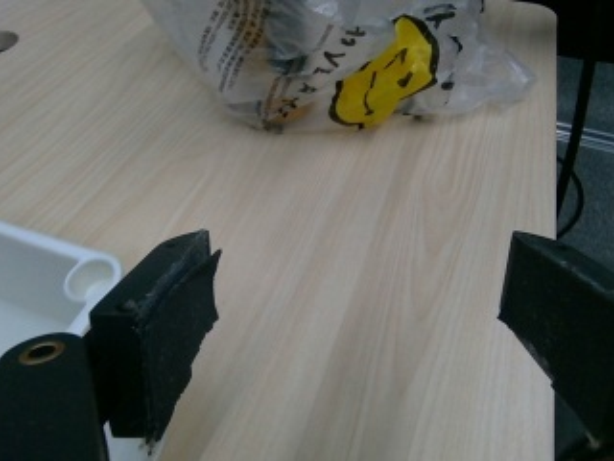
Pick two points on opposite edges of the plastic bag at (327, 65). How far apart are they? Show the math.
Actual size ≈ 25.0 cm
Edge pixels: (192, 65), (524, 65)
Size in pixels = 524 − 192 = 332 px
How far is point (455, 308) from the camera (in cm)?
22.3
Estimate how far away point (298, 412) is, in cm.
19.1
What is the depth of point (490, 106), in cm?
33.2
